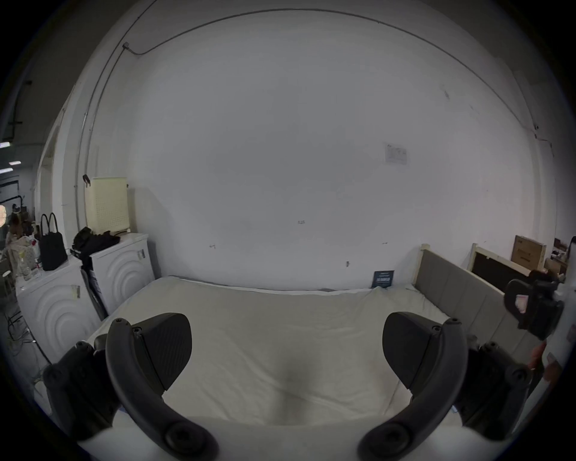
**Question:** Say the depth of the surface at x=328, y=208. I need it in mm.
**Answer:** 1101 mm.

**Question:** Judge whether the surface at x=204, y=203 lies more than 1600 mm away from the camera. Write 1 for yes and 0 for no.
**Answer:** 0

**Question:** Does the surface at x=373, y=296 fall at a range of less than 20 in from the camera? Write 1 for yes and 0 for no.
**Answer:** 0

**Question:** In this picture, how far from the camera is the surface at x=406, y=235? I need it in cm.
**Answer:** 109.5 cm.

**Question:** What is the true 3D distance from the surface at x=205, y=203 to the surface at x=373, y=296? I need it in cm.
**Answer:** 135.7 cm.

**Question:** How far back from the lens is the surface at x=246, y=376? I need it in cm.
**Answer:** 47.4 cm.

